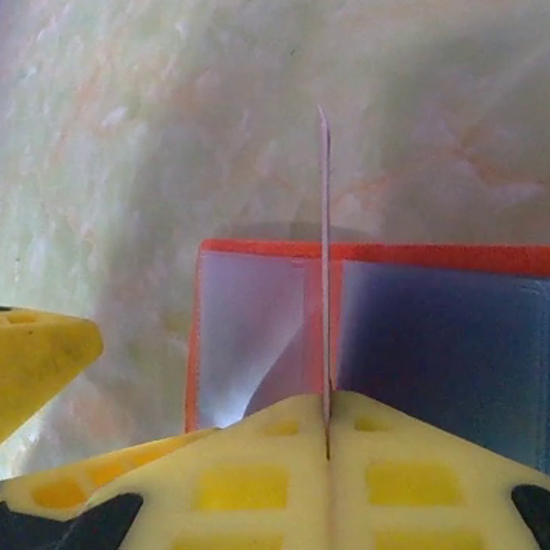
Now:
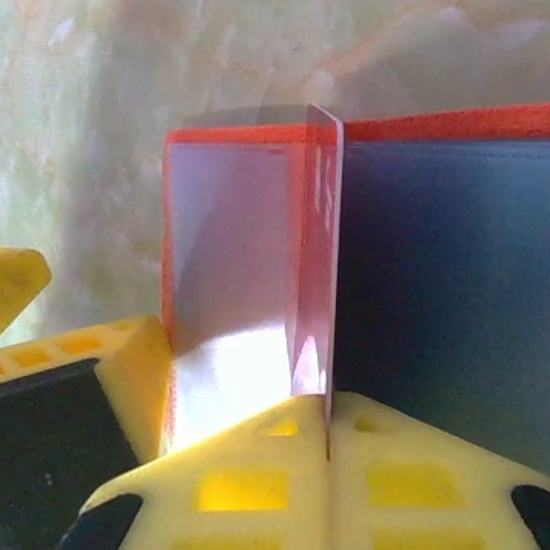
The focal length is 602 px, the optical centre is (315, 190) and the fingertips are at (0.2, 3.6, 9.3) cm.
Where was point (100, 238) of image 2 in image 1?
[132, 311]
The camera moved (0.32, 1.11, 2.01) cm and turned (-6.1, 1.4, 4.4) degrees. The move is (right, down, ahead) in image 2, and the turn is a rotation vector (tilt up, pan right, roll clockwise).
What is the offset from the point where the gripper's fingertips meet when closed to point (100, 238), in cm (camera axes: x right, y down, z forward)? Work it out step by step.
In image 1: (132, 311)
Lens distortion: small
Without the rotation = (132, 311) rotated by (6.1, -1.4, -4.4) degrees = (126, 260)
Parallax in x = 126 − 100 = 26 px
Pixels from centre = 126 − 315 = -189 px
Depth = (focal length × move right − pixels from centre × move ahead) ÷ parallax = (602 × 0.32 − (-189) × 2.01) ÷ 26 = (192.64 − (-379.89)) ÷ 26 = 572.53 ÷ 26 = 22.0 cm
Right of the camera = (x − centre x) × depth ÷ focal length = (100 − 315) × 22.0 ÷ 602 = -7.9 cm
Down from the camera = (y − centre y) × depth ÷ focal length = (238 − 190) × 22.0 ÷ 602 = 1.8 cm
Offset = (right, down, depth) − fingertips = (-7.9, 1.8, 22.0) − (0.2, 3.6, 9.3) = (-8.1, -1.8, 12.7) cm
If I closed now, would that point be between the fingertips? no
